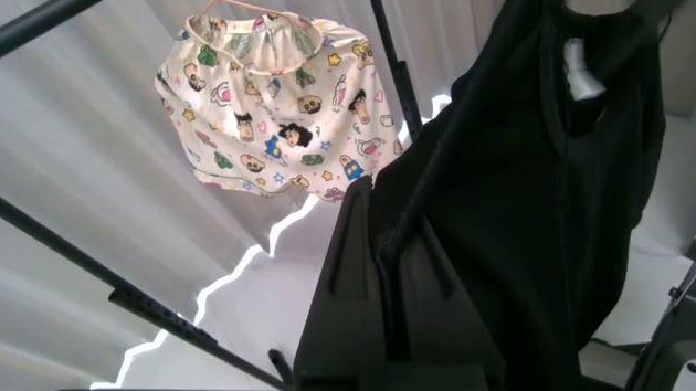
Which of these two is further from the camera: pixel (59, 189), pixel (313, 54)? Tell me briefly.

Checking pixel (59, 189) against pixel (313, 54), the farther from the camera turns out to be pixel (59, 189).

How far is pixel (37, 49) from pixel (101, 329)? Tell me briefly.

Going straight from pixel (37, 49) to pixel (101, 329) covers 1008 mm.

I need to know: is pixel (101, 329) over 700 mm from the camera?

yes

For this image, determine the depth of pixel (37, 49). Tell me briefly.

Looking through the camera, pixel (37, 49) is about 916 mm away.

